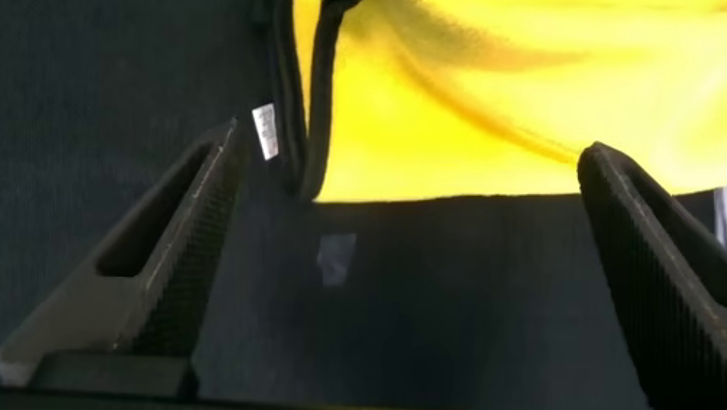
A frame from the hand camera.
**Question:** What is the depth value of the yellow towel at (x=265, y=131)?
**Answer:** Its depth is about 227 millimetres.

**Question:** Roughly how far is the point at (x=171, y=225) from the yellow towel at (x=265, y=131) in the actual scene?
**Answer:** Best guess: 145 millimetres.

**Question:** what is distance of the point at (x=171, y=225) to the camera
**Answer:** The point at (x=171, y=225) sits about 88 millimetres away.

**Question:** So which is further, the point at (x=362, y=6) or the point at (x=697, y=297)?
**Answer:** The point at (x=362, y=6), by depth.

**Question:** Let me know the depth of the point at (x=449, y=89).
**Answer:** Roughly 220 millimetres from the viewpoint.

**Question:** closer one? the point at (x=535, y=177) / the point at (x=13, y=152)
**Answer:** The point at (x=13, y=152) sits closer.

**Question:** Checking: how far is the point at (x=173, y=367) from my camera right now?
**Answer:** The camera is 63 millimetres from the point at (x=173, y=367).

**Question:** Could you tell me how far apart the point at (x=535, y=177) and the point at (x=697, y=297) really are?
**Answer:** They're about 170 millimetres apart.

